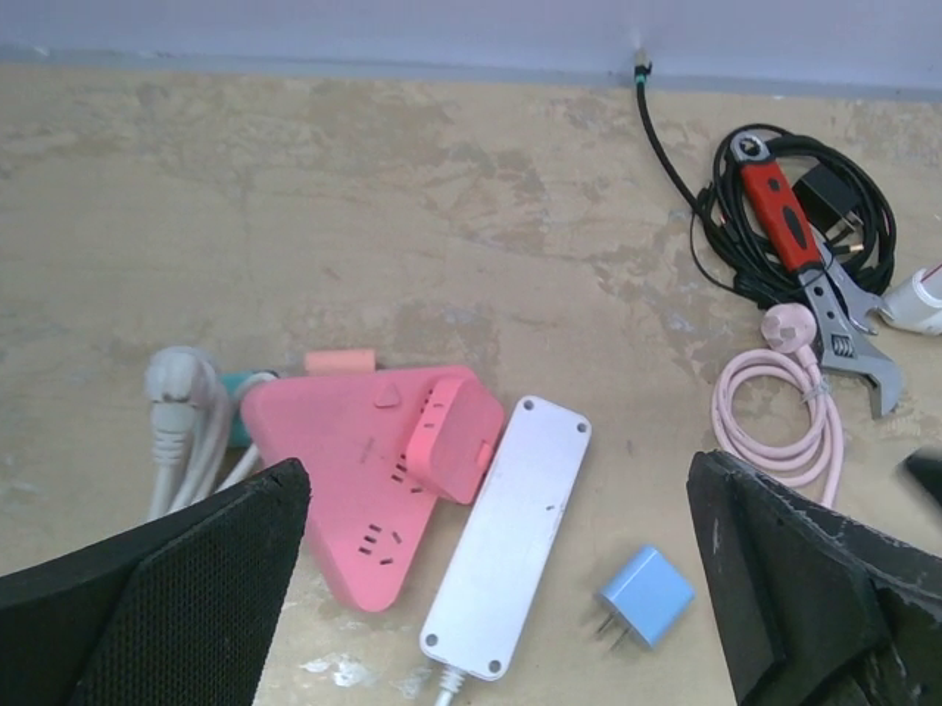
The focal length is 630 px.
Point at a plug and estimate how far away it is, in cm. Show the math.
Position in the image: (648, 594)
Opposite edges: (613, 578), (667, 630)
Size in the image = sqrt((667 - 613)**2 + (630 - 578)**2) = 75 px
Actual size ~ 4.2 cm
Depth = focal length * actual size / size in the image = 630 * 4.2 / 75 = 35.3 cm
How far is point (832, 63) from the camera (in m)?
0.621
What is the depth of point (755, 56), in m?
0.601
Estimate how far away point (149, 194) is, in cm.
43.9
